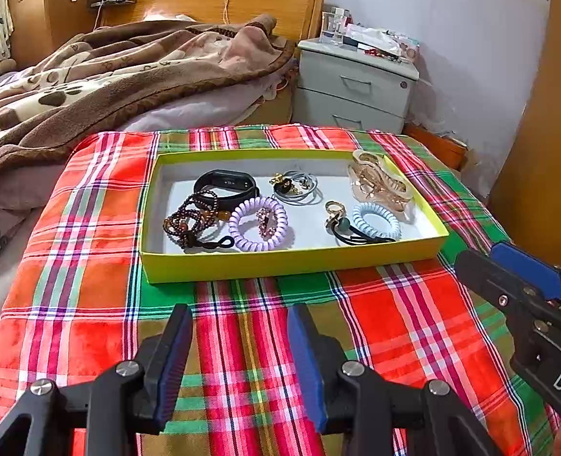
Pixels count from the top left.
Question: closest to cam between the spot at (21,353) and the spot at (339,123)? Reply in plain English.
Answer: Going with the spot at (21,353).

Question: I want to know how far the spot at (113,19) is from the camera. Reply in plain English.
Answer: Roughly 136.2 centimetres.

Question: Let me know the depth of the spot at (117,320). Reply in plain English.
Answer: It's roughly 18.3 centimetres from the lens.

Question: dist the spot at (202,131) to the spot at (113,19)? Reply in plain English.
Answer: Roughly 182.6 centimetres.

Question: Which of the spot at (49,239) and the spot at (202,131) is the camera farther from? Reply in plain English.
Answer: I'd go with the spot at (202,131).

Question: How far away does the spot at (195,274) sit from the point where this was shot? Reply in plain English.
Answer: It's roughly 21.5 centimetres from the lens.

